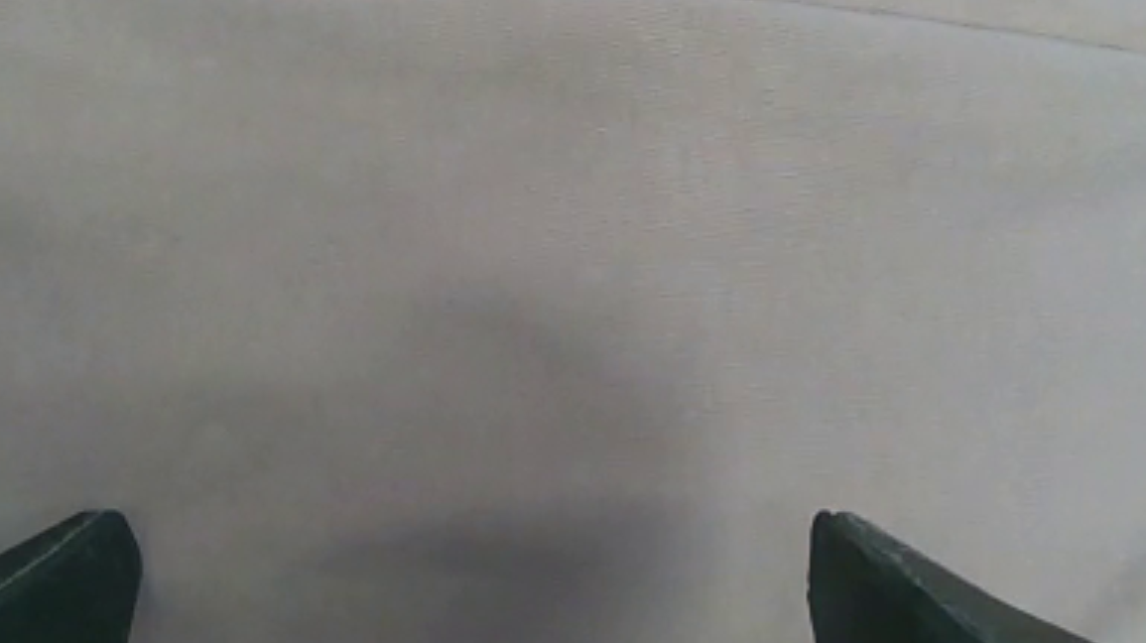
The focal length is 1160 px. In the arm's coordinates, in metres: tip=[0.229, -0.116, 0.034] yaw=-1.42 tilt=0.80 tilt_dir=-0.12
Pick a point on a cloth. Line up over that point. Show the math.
Cloth: pixel (468, 126)
Going straight down, the gripper lands at: (431, 501)
Offset right in the picture: about 0.005 m
Offset up in the picture: about 0.055 m
Picture right, in the arm's axes = (cos(yaw), sin(yaw)) = (cos(-1.42), sin(-1.42)) = (0.150, -0.989)
Picture up, in the arm's axes = (-sin(yaw), cos(yaw)) = (0.989, 0.150)
Move = offset right * picture right + offset up * picture up = 0.005 * (0.150, -0.989) + 0.055 * (0.989, 0.150) = (0.055, 0.003) m
Goal = tip + move = (0.229, -0.116) + (0.055, 0.003) = (0.284, -0.113) m
Length of the move = sqrt(0.055^2 + 0.003^2) = 0.055 m
Lined up to begin with (within 0.02 m)? 0.055 >= 0.02, so no
